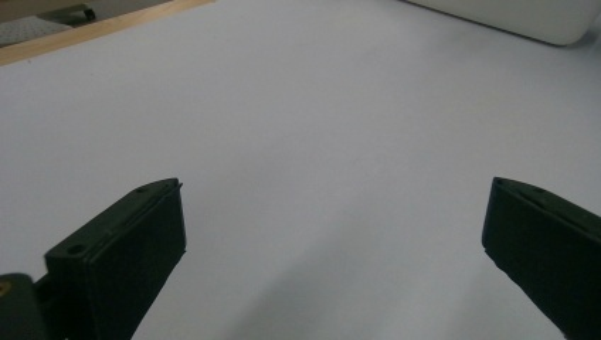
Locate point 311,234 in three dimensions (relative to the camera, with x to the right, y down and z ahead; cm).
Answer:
(0.6, 3.5, 16.9)

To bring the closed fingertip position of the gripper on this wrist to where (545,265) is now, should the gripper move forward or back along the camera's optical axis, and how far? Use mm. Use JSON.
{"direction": "back", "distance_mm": 42}

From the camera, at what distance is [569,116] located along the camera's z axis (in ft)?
0.80

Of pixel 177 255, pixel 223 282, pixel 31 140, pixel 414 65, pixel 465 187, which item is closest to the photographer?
pixel 177 255

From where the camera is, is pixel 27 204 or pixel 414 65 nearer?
pixel 27 204

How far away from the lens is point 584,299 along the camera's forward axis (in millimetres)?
64

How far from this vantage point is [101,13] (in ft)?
5.77

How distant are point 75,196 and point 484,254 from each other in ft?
0.77

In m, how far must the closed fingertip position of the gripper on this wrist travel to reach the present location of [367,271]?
0.07

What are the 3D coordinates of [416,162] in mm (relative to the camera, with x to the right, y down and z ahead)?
(78, -5, 208)

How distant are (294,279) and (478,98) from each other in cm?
22.0

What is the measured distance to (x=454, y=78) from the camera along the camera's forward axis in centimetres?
27.9

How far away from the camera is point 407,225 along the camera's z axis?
0.17 meters

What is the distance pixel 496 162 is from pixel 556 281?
0.530 ft

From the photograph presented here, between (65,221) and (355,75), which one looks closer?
(65,221)

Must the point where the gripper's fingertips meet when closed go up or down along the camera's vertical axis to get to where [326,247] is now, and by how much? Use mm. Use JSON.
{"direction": "down", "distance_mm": 34}

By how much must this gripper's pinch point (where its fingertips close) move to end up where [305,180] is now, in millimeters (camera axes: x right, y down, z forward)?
(-7, -1, 82)

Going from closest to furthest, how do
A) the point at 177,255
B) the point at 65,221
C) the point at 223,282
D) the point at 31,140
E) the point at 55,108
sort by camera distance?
the point at 177,255 → the point at 223,282 → the point at 65,221 → the point at 31,140 → the point at 55,108

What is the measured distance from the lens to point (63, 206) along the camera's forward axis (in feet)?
0.59

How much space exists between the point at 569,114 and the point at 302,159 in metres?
0.22

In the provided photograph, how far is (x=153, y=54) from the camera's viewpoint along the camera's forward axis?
300 mm

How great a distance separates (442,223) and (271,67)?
200 millimetres

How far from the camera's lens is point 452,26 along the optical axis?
35.3cm

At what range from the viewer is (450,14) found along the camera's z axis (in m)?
0.37

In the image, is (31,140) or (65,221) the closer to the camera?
(65,221)

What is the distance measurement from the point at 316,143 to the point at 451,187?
9.2 cm

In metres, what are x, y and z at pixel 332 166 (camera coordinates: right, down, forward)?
(0.021, -0.003, 0.204)
